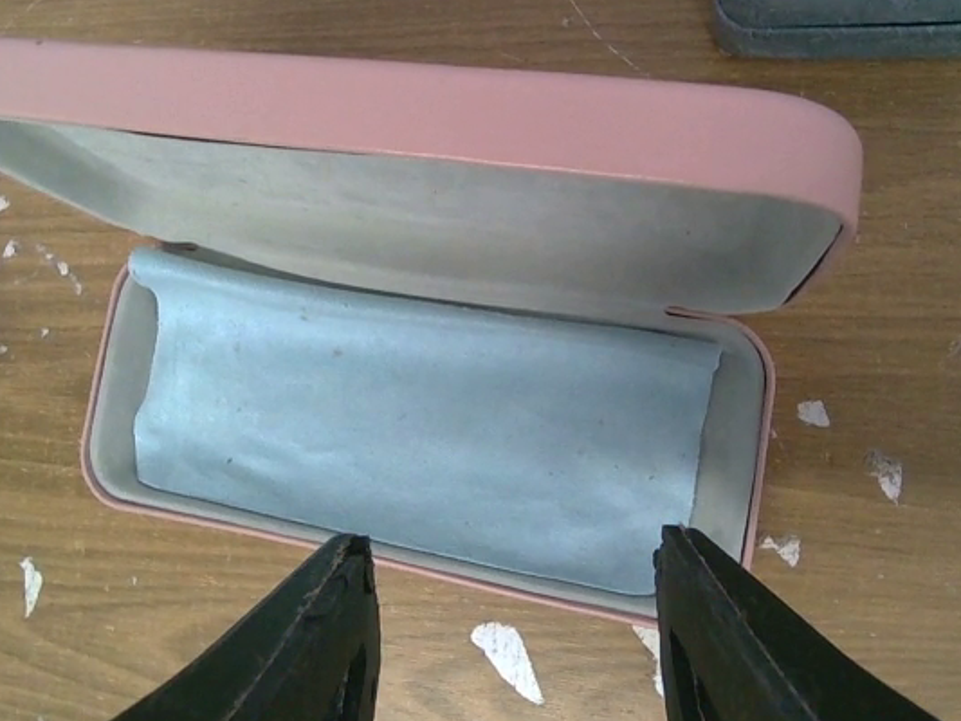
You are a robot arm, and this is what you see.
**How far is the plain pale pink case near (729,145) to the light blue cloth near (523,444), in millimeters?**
Close to 97 millimeters.

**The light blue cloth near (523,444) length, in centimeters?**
Roughly 14.2 centimeters.

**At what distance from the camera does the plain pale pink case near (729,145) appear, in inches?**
That's 3.5 inches.

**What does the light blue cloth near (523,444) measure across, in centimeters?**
That'd be about 5.9 centimeters.

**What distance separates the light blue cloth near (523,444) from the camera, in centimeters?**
About 16.8 centimeters from the camera.

